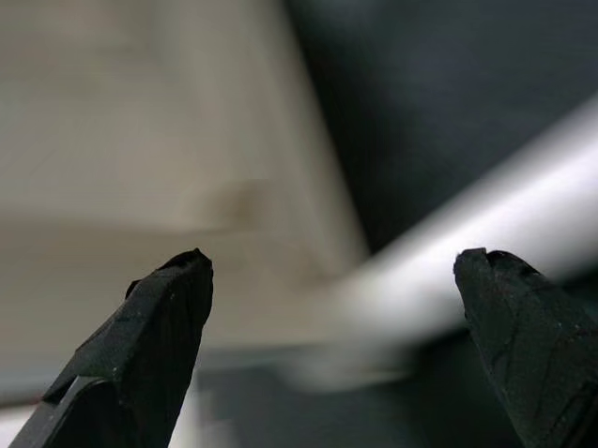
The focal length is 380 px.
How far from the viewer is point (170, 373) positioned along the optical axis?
7.6 centimetres

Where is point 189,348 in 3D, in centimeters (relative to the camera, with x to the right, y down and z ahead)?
(-2.5, 2.9, 8.8)

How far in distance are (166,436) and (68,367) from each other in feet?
0.090

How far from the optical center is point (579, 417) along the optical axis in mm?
63

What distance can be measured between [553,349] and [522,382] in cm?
1.2

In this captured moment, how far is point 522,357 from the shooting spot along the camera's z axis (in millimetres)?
74

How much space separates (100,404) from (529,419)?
0.077 metres

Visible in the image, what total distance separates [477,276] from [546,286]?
16 millimetres

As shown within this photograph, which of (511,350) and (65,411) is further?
(511,350)

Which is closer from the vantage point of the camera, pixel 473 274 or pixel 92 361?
pixel 92 361

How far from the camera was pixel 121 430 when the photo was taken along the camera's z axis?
63 millimetres

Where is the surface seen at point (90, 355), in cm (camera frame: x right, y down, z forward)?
(-3.4, 2.2, 6.3)

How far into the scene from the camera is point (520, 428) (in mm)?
78

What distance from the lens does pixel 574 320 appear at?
6.8cm

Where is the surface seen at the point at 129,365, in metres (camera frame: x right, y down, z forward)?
(-0.028, 0.023, 0.062)

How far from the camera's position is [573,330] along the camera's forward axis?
0.065 m

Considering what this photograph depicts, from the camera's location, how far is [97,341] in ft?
0.214

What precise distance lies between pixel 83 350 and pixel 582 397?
0.276 feet

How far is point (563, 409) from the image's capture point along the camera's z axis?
6.5cm

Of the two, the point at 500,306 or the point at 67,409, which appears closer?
the point at 67,409
